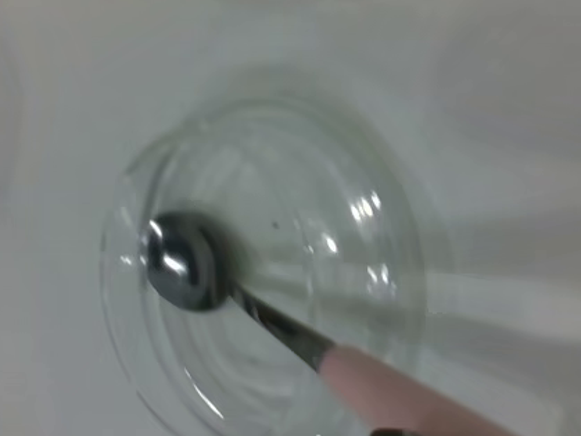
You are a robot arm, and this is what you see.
Question: What's the depth to the spot at <549, 172>? No need to be exact.
Answer: 0.16 m

Question: Find the real distance, not the image one, between the spot at <100, 192> and the spot at <430, 328>. No need to be exact.
Answer: 0.12 m

Question: Is the spot at <100, 192> more distant from the camera than 0.2 m? (Y/N)
Answer: Y

Question: Depth estimate for the spot at <232, 328>, please. No need to be exact.
Answer: 0.22 m

Question: What is the true 3D distance from the spot at <549, 172> to the spot at <128, 408>? No need to be exact.
Answer: 0.15 m

Question: Is it the case that the spot at <142, 65> is closer to the camera than the spot at <455, 86>? (Y/N)
Answer: N

Question: Give the 3D distance separating the spot at <455, 86> and the spot at <142, 65>. No need to be exact.
Answer: 0.10 m

Question: What's the depth of the spot at <430, 328> in this frame? No need to be exact.
Answer: 0.18 m

